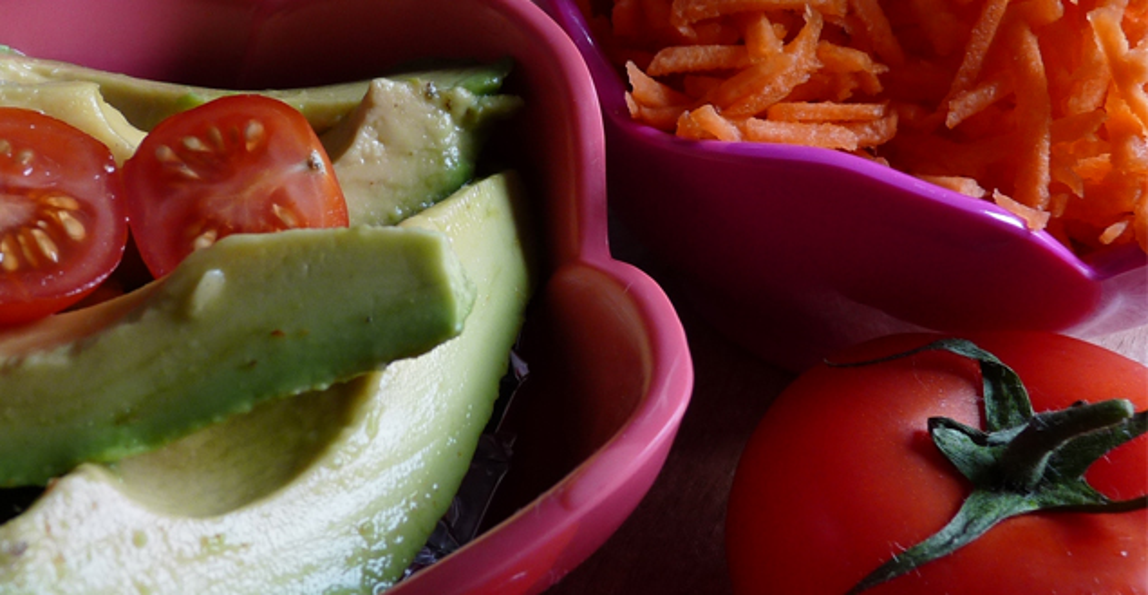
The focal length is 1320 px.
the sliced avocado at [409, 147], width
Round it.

I'd put it at 2 cm.

